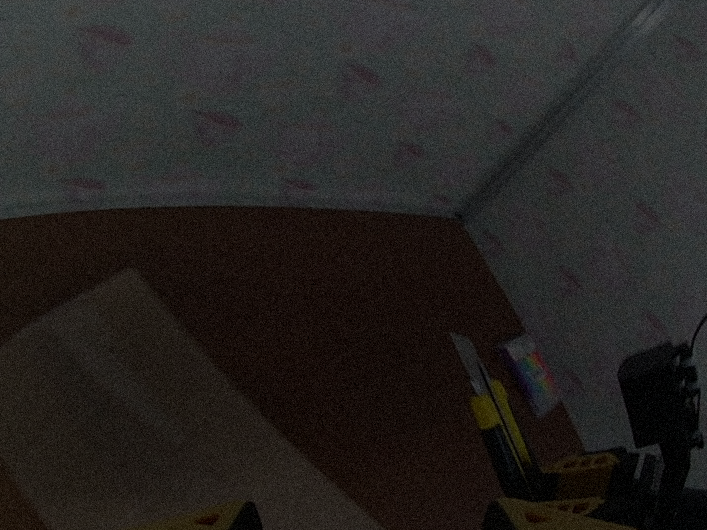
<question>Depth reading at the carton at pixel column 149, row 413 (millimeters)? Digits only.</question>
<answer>183</answer>
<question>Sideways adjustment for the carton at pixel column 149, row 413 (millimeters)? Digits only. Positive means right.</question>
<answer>-116</answer>
